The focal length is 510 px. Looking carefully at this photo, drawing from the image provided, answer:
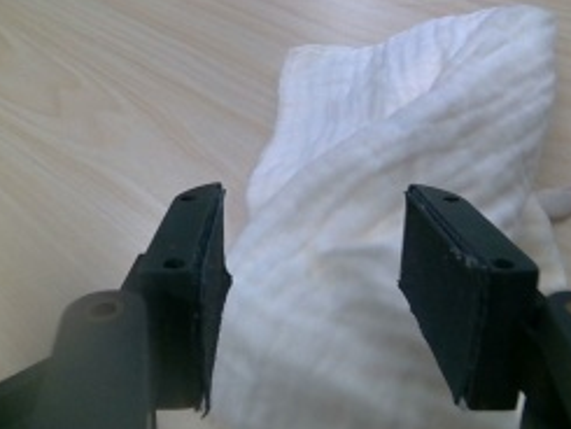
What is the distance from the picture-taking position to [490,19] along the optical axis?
9.00 inches

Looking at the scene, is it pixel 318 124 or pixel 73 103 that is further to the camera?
pixel 73 103

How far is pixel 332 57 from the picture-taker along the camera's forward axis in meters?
0.259

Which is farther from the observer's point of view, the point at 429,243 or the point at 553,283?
the point at 553,283

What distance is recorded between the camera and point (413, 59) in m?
0.233

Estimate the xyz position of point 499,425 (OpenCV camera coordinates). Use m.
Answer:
(0.059, 0.058, 0.144)

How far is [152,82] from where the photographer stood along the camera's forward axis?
0.906 ft

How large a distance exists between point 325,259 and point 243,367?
4.6 centimetres

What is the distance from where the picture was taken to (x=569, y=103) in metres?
0.224

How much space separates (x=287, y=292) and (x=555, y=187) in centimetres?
11.3

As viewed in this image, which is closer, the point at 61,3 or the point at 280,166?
the point at 280,166

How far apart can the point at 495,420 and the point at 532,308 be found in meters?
0.089

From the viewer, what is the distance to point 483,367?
0.075m

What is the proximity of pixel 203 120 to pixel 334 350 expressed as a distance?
13.9 cm

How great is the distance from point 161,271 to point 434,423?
109 millimetres

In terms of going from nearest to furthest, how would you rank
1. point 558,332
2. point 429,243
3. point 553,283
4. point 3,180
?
1. point 558,332
2. point 429,243
3. point 553,283
4. point 3,180

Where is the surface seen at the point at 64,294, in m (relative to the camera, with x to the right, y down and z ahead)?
(-0.092, 0.033, 0.209)

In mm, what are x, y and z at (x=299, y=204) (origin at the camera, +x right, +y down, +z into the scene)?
(5, -4, 197)

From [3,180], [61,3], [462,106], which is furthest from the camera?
[61,3]

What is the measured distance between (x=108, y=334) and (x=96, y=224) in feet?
0.579

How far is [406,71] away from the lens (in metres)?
0.230

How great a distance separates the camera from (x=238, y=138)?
243 mm

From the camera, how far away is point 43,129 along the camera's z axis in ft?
0.880
